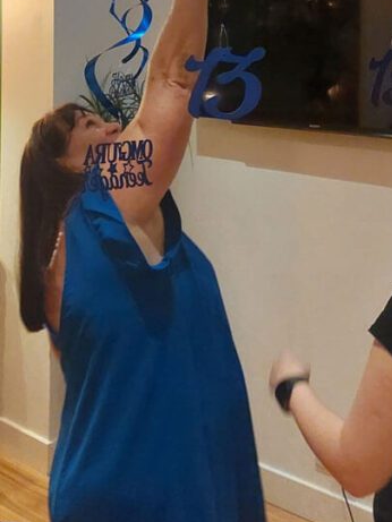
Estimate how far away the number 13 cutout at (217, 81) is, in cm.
144.2
